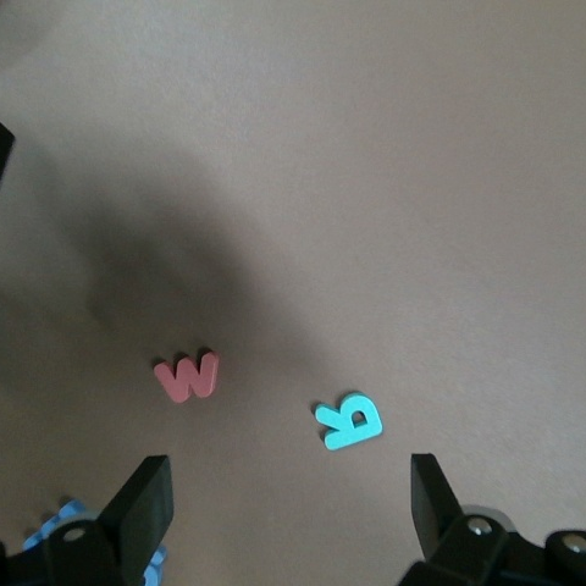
Query: Align with the teal letter at pixel <348, 421>: left or right?
Result: Right.
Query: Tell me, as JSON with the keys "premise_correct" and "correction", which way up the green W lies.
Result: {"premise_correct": false, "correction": "The W-shaped letter is pink, not green."}
Query: What direction, left or right, puts the gripper in line with the blue letter at pixel <62, 512>?
Result: Left.
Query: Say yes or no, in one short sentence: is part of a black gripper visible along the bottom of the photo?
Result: Yes, black gripper parts are visible along the bottom edge.
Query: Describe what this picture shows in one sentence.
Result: Two black gripper fingers reach in from the bottom over a plain greyish surface with a pink W-shaped letter, a turquoise R-shaped letter and a partly hidden blue object.
